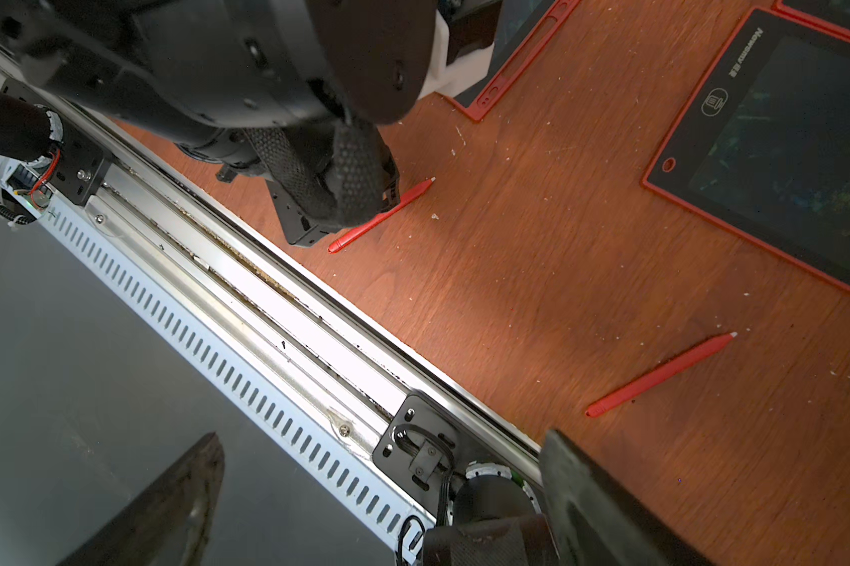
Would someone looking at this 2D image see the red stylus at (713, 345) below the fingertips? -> No
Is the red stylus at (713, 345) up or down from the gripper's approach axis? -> Down
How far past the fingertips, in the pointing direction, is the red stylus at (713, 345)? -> Approximately 13.6 centimeters
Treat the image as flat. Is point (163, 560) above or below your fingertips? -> Below
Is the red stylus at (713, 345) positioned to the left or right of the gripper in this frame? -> Right
